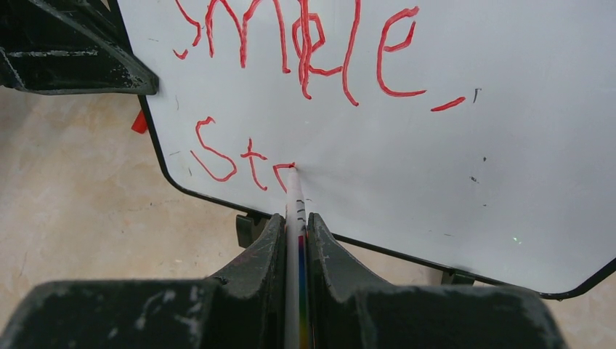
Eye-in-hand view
Pixel <199, 267> lies at roughly 0.264 m from the camera.
The image puts pixel <137, 246> at a depth of 0.275 m.
The real-world distance between pixel <349, 205> and pixel <116, 238> is approximately 0.214 m.
The actual distance between pixel <211, 30> and pixel <137, 246> is close to 0.204 m.
The distance from the camera to pixel <211, 30> comes out to 0.160 m.
The camera depth at pixel <116, 238> is 0.278 m.
When pixel <85, 143> and pixel <349, 205> are compared by camera distance, the farther is pixel <85, 143>.
